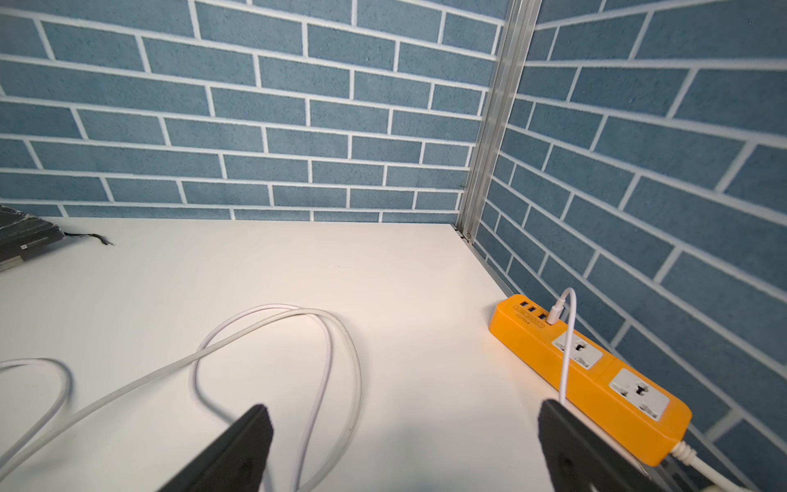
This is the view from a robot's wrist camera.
**Question:** The orange power strip seen at [596, 374]: how far in front of the fingers, along the direction the hand points? Reply in plain English.
**Answer:** Roughly 10.7 centimetres.

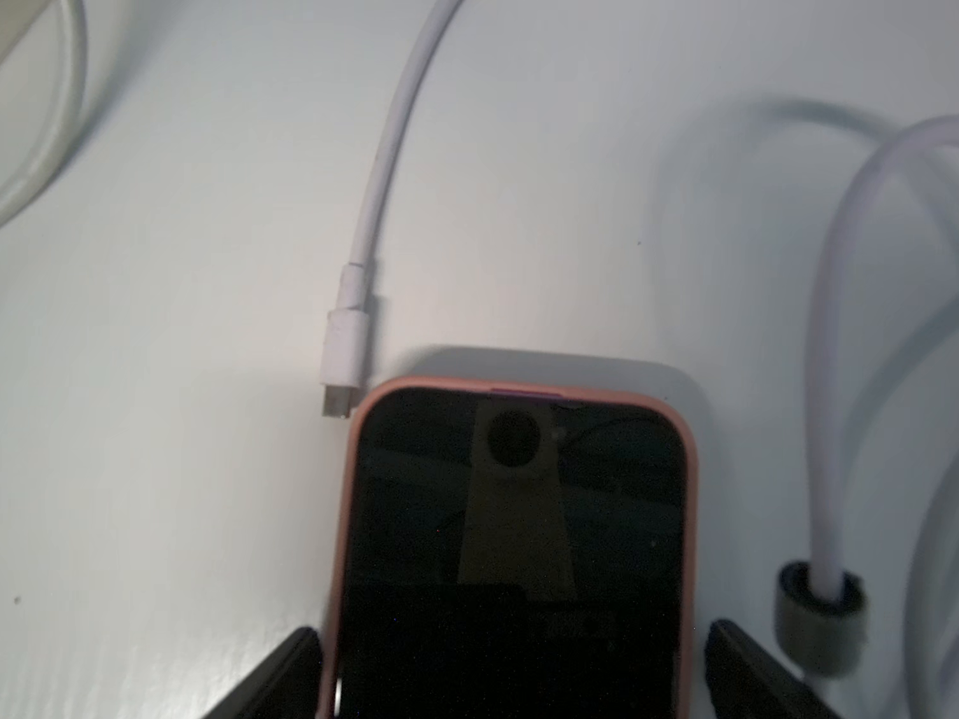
**Question:** The plug: how far in front of the fingers, along the direction the hand points? Reply in plain English.
**Answer:** Roughly 3.4 centimetres.

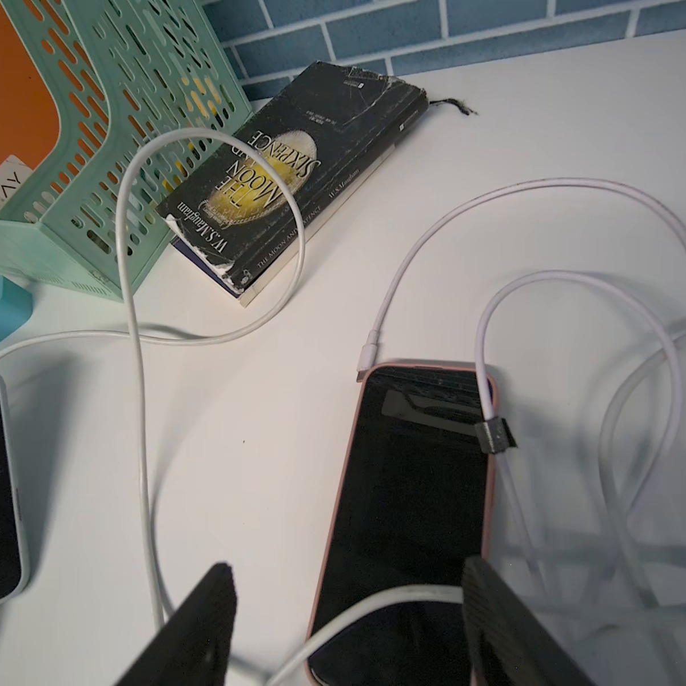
**Question:** The pink case seen at [413, 475]: how far in front of the fingers, along the direction the hand points? Reply in plain English.
**Answer:** Roughly 8.5 centimetres.

